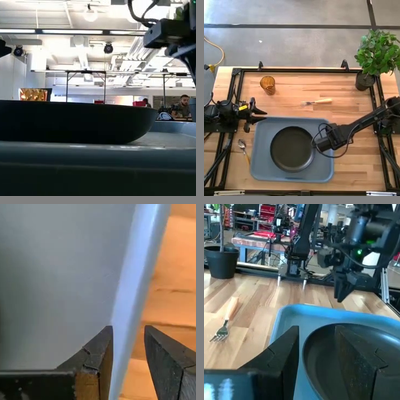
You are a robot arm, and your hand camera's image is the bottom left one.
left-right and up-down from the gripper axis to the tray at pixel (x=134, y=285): 0.7 cm to the right, then 1.6 cm up
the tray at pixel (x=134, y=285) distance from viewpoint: 15.0 cm
